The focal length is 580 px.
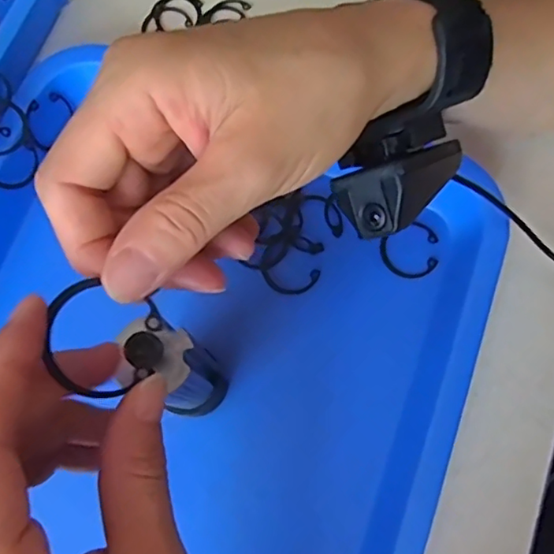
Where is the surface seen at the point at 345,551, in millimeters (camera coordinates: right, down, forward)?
(37, 150, 315)

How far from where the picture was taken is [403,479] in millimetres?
322

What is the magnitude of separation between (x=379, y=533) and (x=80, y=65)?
0.328 meters

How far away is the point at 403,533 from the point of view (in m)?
0.312

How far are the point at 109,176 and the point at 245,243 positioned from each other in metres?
0.054

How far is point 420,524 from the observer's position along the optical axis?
0.311 metres

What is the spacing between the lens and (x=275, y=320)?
0.345 meters

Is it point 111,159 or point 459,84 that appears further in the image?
point 459,84

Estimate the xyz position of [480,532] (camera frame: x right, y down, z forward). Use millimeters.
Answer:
(111, 139, 314)

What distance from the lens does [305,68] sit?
16.7cm

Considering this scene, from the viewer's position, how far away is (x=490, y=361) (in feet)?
1.098

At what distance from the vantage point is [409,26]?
193mm

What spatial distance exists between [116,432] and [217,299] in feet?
0.574

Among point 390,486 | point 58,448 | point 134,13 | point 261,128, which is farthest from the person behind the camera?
point 134,13

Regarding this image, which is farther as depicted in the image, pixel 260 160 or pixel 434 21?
pixel 434 21

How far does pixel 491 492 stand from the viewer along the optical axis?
31.7cm

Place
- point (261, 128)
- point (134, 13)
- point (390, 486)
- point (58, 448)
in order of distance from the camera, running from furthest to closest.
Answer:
point (134, 13), point (390, 486), point (58, 448), point (261, 128)

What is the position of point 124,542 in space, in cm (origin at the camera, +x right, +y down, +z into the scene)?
(-4.2, 7.3, 15.9)

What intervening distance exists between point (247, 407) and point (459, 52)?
220 millimetres

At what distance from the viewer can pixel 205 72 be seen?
163 mm

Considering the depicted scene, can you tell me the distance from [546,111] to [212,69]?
0.672ft

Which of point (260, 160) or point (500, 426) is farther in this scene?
point (500, 426)
